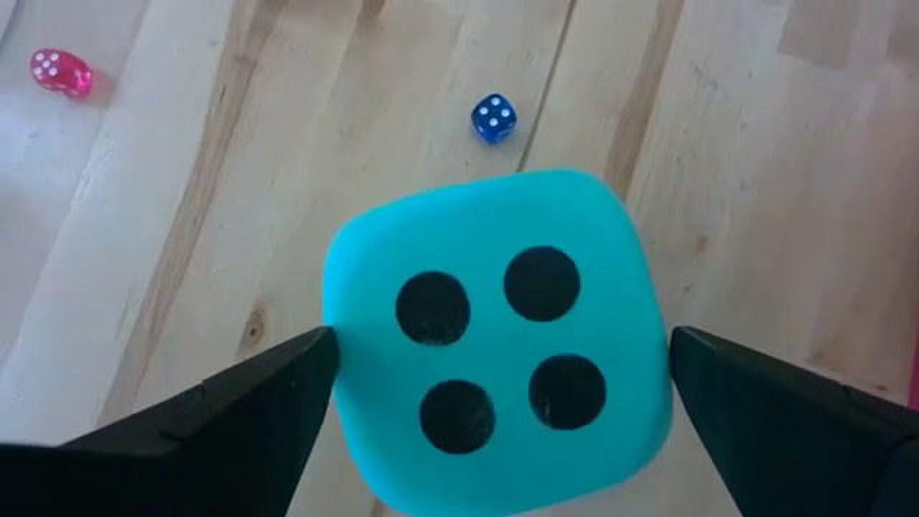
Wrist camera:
> Which way, right or left in the image, would the tiny pink die at [61, 72] be shoved if the teal die at [345, 300] were pushed straight into it?
Left.
> Calling sorted(objects, key=lambda o: o.y) on pixel coordinates with y pointing down, which is first, the teal die at [345, 300] or the tiny blue die at [493, 118]?
The tiny blue die.
> To make the centring error on the tiny pink die at [61, 72] worse, should the camera be rotated left or right?
Right.
> In a frame centered on the teal die at [345, 300] with image x pointing right, is the x coordinate of the tiny blue die at [493, 118] negative or positive?
Positive.
> Suppose a cable pulls the tiny blue die at [493, 118] and the teal die at [345, 300] toward the lens at the same speed. Does the teal die at [345, 300] arrive first?
Yes.
